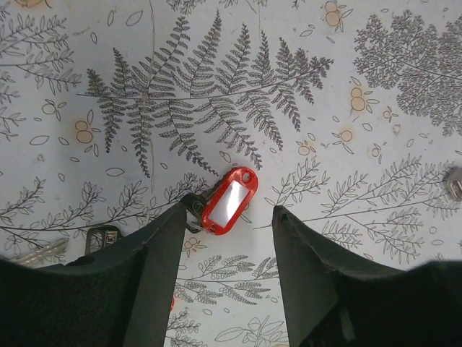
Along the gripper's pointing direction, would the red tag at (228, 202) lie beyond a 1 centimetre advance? yes
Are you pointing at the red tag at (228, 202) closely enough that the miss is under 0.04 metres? yes
